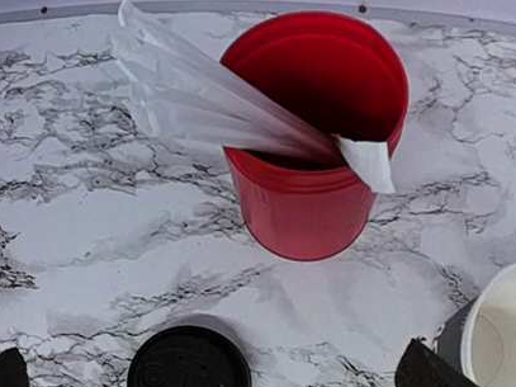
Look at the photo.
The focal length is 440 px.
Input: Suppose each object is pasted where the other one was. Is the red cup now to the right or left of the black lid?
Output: Left.
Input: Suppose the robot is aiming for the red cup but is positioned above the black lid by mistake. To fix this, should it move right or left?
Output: Right.
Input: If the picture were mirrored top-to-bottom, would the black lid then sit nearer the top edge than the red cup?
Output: Yes.
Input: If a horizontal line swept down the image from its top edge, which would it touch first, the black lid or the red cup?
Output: The red cup.
